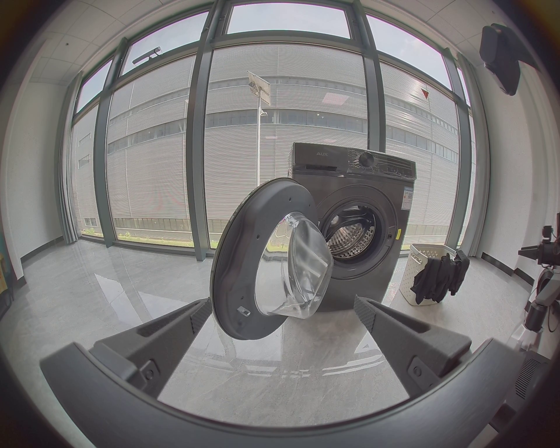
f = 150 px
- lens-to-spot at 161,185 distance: 47.4 inches.
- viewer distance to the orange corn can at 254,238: Not in view.
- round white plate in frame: NO.
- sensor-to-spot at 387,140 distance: 40.3 inches.
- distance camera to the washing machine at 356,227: 26.7 inches.
